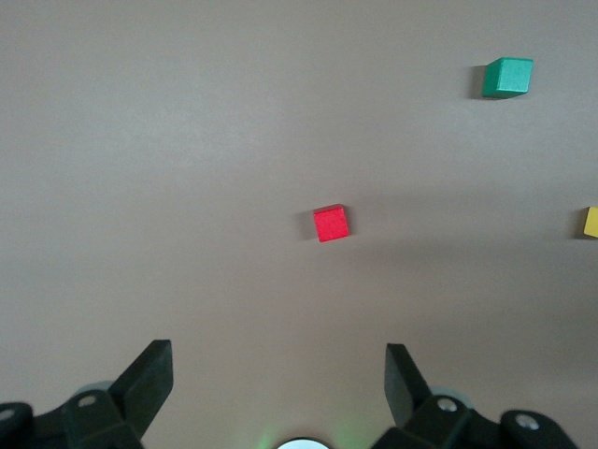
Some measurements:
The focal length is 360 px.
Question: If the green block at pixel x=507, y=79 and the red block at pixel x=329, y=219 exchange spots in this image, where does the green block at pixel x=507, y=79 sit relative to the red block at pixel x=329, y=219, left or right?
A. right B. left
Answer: B.

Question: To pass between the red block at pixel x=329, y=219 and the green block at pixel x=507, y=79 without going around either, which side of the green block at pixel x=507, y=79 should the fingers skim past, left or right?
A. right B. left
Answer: B.

